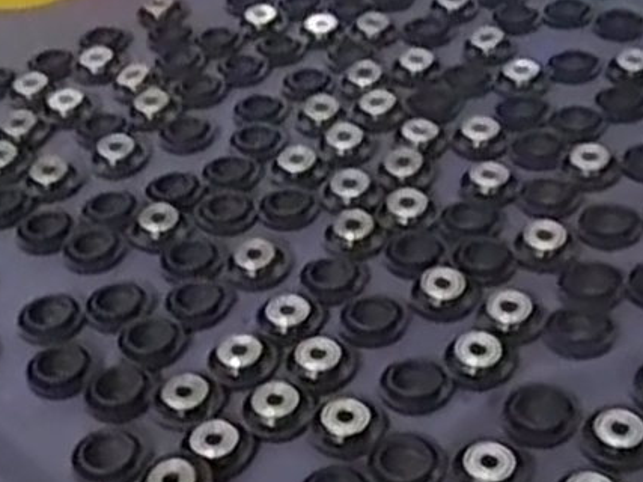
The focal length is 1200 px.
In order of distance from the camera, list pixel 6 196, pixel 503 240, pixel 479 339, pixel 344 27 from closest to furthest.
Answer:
1. pixel 479 339
2. pixel 503 240
3. pixel 6 196
4. pixel 344 27

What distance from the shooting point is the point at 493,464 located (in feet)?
1.684

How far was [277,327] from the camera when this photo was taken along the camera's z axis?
0.589m

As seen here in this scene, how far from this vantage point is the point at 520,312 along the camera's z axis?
583 millimetres

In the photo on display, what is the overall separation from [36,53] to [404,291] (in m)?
0.342

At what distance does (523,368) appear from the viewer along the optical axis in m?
0.561

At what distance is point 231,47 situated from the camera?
2.611 ft

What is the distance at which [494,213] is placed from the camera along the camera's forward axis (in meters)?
0.651

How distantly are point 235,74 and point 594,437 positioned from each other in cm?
35.7

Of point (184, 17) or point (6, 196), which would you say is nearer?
point (6, 196)

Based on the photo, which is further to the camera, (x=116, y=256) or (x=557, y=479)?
(x=116, y=256)

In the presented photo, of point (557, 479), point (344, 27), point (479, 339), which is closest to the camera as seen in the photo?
point (557, 479)

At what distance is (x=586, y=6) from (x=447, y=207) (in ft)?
0.781

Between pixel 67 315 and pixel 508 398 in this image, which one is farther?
pixel 67 315

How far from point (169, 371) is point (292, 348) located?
60mm

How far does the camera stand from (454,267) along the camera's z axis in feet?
2.026

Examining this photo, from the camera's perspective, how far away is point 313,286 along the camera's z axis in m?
0.613

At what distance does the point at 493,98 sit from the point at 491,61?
0.055m

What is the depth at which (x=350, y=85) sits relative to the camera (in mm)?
750

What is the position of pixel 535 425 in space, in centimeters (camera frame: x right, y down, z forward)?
(9.6, 8.3, 53.5)

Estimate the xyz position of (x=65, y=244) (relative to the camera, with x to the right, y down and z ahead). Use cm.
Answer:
(-14.0, 0.2, 65.4)

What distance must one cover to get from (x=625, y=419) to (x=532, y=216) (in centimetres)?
14.7

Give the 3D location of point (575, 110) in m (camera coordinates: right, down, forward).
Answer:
(0.151, -0.077, 0.716)
